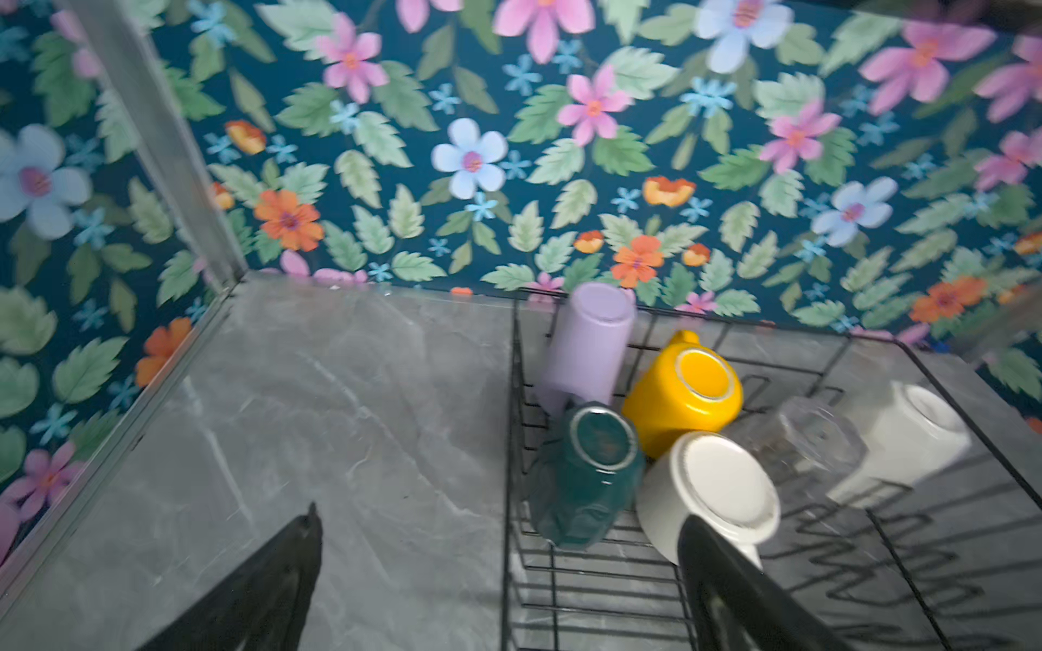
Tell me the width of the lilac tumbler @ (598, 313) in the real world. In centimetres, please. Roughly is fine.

approx. 7 centimeters

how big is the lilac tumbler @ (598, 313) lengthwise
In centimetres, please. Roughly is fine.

approx. 11 centimeters

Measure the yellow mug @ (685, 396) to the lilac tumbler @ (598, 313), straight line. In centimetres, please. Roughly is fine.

approx. 10 centimeters

